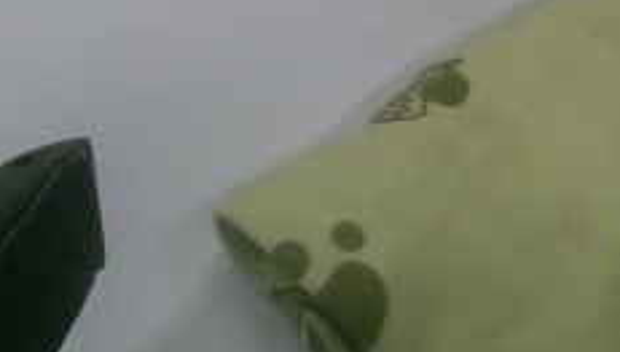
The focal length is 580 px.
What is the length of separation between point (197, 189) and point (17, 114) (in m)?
0.056

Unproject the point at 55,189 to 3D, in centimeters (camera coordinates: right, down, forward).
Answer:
(-3.5, 0.2, 8.0)

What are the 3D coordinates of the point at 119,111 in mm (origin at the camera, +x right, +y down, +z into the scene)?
(-54, -19, 165)

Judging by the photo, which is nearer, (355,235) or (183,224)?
(355,235)

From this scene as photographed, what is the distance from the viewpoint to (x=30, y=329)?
0.242 feet

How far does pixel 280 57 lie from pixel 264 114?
2.5 cm

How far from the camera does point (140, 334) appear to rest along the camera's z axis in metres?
0.129

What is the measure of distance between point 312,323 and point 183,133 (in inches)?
2.66

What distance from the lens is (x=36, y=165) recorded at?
3.29 inches

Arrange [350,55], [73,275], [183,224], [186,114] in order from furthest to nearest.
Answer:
[350,55]
[186,114]
[183,224]
[73,275]

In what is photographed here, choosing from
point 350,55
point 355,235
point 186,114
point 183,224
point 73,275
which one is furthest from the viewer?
point 350,55

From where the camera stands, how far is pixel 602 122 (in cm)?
13.8

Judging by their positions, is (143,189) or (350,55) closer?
(143,189)

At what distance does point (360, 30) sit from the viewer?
0.200m

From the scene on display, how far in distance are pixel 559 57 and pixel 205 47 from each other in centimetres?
10.6

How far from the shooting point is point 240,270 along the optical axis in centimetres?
14.0

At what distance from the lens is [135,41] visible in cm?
18.3

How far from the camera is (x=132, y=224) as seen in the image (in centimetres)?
14.4

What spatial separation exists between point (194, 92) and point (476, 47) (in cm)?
8.2

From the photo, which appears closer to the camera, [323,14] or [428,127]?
[428,127]

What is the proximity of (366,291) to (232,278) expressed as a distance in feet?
0.128

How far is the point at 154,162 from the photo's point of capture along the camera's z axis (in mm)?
156

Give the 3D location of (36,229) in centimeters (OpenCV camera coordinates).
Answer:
(-3.5, 0.7, 7.5)
